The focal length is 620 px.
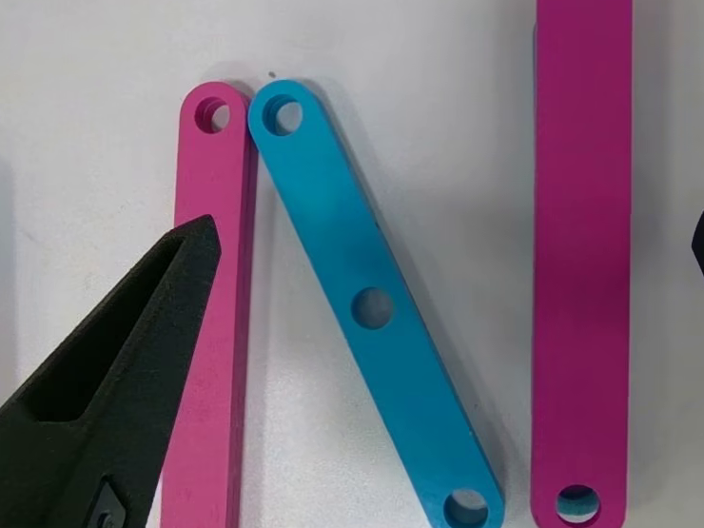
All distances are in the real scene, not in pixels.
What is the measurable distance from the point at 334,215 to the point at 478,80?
0.046m

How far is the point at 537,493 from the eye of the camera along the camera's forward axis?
0.127 meters

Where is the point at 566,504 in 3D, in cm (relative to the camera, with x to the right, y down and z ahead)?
(4.7, 5.3, 13.2)

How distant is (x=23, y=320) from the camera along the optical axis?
0.176 meters

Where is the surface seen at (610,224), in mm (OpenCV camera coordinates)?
(54, -8, 124)

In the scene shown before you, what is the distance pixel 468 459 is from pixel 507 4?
4.15 inches

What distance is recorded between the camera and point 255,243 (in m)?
0.158

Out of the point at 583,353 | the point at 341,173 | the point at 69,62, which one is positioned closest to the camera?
the point at 583,353

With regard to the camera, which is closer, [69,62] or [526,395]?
[526,395]

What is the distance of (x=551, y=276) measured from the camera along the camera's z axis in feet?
0.415

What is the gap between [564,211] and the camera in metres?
0.126

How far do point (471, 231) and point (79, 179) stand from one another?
0.105 metres

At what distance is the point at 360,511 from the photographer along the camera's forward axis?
150 millimetres

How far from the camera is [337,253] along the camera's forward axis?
145 mm

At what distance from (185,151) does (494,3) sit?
0.083m

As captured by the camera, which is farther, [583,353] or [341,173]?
[341,173]

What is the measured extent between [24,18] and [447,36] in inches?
4.60

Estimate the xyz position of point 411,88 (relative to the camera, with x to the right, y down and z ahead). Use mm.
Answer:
(15, -42, 148)

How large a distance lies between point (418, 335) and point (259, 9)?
91mm

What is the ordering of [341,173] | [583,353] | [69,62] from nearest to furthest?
[583,353] < [341,173] < [69,62]

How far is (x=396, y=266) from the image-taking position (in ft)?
0.475

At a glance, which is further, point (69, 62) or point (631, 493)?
point (69, 62)

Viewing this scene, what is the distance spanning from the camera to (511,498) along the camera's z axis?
141mm
